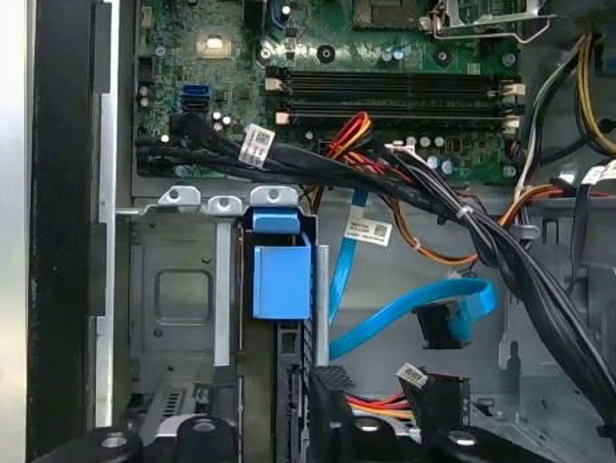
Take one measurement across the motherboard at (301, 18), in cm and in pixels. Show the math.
Real span ≈ 22.2 cm
Endpoints: (139, 14), (499, 23)
Span in the image = √((499 − 139)² + (23 − 14)²) = 360 px
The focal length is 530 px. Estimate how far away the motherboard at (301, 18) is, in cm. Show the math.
Depth = focal length × real span / span in the image = 530 × 22.2 / 360 = 32.7 cm
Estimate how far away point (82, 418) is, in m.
0.173
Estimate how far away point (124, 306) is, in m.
0.323
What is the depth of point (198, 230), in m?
0.344
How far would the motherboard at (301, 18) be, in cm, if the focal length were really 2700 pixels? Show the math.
Depth = focal length × real span / span in the image = 2700 × 22.2 / 360 = 166.5 cm
